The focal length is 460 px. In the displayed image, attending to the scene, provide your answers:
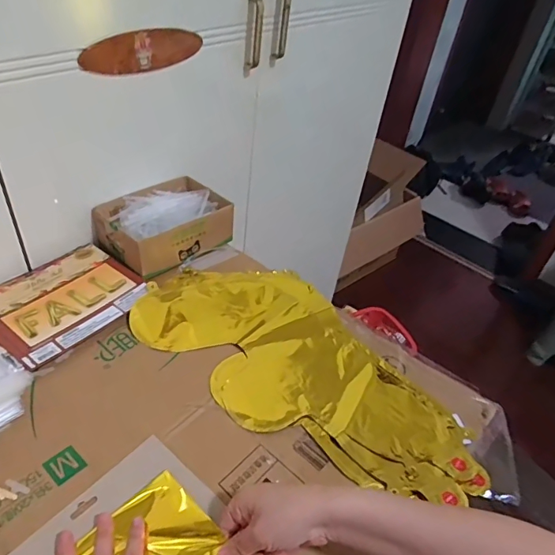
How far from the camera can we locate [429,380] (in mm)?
603

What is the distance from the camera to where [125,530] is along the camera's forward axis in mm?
401

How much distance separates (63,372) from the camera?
537 millimetres

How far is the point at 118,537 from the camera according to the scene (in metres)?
0.398

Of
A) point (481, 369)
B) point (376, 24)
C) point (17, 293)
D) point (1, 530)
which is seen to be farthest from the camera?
point (481, 369)

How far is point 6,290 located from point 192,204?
0.990ft

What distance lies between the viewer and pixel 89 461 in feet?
1.484

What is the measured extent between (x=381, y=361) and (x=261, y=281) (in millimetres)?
213

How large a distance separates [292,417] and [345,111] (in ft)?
3.271

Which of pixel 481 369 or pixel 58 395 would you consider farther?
pixel 481 369

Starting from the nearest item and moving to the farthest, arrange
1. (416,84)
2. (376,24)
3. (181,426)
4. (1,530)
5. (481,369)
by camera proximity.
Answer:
(1,530), (181,426), (376,24), (481,369), (416,84)

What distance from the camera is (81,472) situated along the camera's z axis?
1.453 feet

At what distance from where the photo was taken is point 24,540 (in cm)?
38.6

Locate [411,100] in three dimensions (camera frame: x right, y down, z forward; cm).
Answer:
(71.3, -94.4, 262.7)

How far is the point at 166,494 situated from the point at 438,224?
230.4 centimetres

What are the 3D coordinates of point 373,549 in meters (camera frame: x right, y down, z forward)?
(0.079, 0.223, 0.371)

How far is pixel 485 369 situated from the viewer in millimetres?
1903

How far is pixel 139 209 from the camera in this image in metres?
0.706

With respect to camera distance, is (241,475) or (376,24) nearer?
(241,475)

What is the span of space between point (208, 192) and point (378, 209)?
48.40 inches

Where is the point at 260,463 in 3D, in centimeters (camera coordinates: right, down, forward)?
(-1.9, 19.8, 47.8)

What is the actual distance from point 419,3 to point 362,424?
7.503 ft
